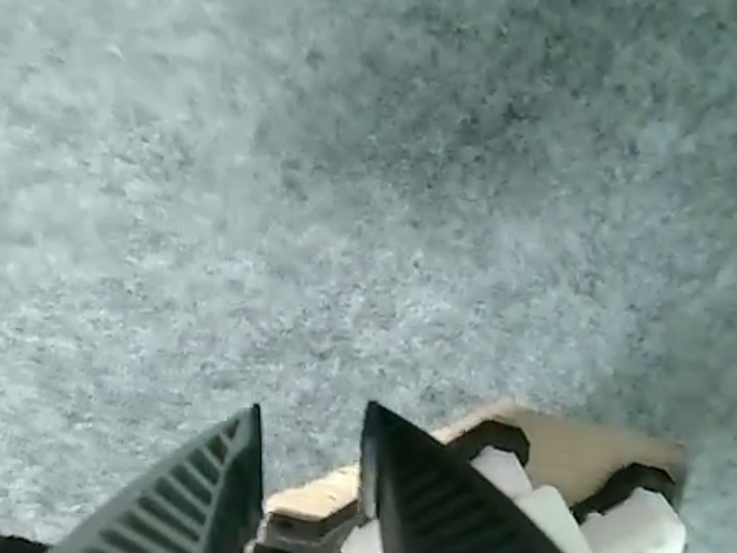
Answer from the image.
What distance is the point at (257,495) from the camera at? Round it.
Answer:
Roughly 12 centimeters
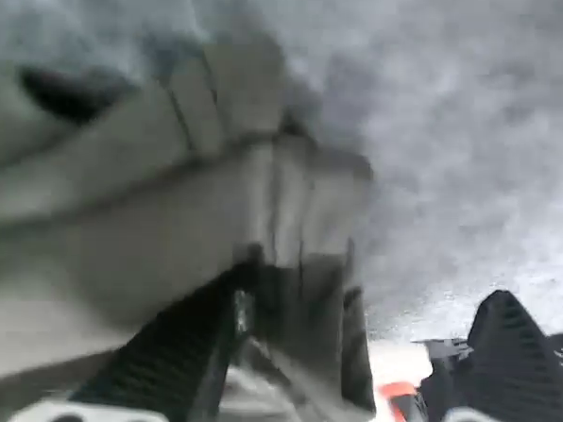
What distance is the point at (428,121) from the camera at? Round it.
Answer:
Roughly 10 centimeters
